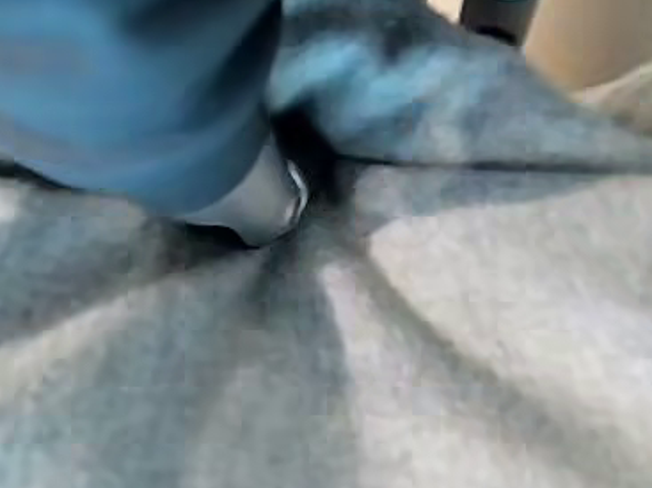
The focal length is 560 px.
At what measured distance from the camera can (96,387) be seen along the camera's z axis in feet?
0.291

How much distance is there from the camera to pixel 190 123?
0.061 m

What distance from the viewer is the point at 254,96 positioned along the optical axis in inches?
2.82

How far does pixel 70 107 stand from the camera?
5.5 cm

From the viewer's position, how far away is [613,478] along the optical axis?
0.081 meters

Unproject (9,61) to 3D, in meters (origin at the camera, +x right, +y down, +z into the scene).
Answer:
(-0.031, -0.018, 0.051)

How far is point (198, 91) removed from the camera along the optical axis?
0.183 ft

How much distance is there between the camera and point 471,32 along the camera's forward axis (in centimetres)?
8.5

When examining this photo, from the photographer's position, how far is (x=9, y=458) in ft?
0.266

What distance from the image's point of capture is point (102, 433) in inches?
3.41
